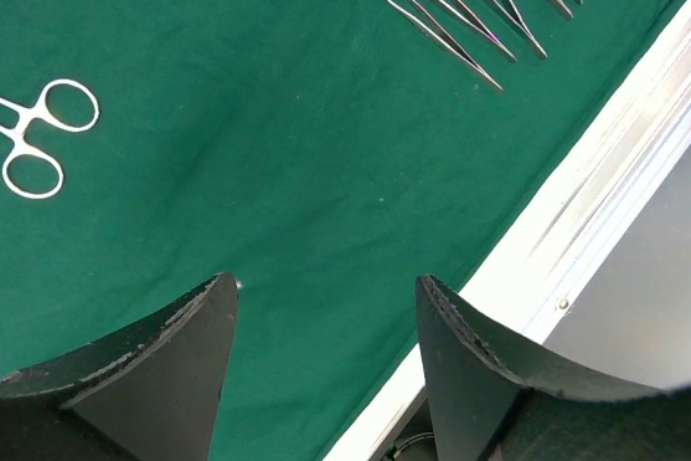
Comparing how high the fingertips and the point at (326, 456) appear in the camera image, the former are higher.
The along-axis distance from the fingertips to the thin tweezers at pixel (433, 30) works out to 236 millimetres.
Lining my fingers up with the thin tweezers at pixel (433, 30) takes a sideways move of 63 millimetres to the right.
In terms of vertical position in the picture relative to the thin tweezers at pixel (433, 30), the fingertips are further down.
